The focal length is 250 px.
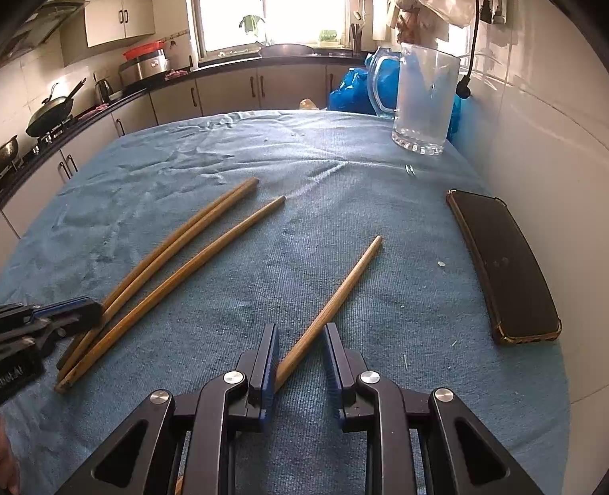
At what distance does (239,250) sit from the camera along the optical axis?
169 millimetres

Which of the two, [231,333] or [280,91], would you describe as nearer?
[231,333]

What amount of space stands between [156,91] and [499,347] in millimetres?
1788

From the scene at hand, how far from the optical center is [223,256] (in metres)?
0.166

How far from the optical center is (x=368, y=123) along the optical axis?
0.360 meters

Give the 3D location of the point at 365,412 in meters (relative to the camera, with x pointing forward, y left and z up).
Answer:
(0.064, -0.020, -0.052)

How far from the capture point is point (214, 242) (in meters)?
0.168

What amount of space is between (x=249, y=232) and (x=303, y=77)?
1259 mm

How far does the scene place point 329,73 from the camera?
1.040 metres

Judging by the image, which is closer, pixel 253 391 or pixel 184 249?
pixel 253 391

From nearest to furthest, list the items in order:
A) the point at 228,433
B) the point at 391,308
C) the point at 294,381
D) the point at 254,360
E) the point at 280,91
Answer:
the point at 228,433, the point at 254,360, the point at 294,381, the point at 391,308, the point at 280,91

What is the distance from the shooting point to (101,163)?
32.6 centimetres

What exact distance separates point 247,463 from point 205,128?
43.9 centimetres

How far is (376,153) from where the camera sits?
276mm

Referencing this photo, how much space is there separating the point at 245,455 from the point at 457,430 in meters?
0.092

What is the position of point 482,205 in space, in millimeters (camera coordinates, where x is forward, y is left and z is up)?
(198, -180, 47)

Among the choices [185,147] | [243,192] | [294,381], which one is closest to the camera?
[294,381]

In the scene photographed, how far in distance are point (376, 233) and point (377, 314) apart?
6.9 cm

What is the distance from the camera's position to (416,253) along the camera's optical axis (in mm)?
167

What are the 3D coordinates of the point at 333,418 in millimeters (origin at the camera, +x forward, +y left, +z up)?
(95, -15, -80)

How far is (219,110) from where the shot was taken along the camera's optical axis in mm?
1227

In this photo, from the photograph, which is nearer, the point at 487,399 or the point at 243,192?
the point at 487,399

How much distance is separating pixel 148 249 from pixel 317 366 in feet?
0.518
